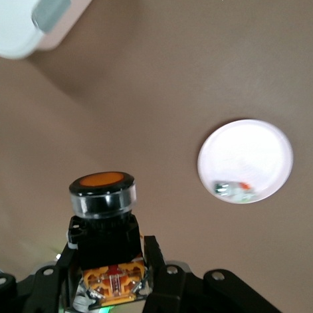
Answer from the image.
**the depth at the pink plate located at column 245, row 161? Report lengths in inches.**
21.6in

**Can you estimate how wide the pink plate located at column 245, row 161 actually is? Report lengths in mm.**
192mm

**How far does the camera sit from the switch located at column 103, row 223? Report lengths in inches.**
5.0in

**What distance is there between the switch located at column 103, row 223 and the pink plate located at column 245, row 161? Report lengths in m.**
0.497m

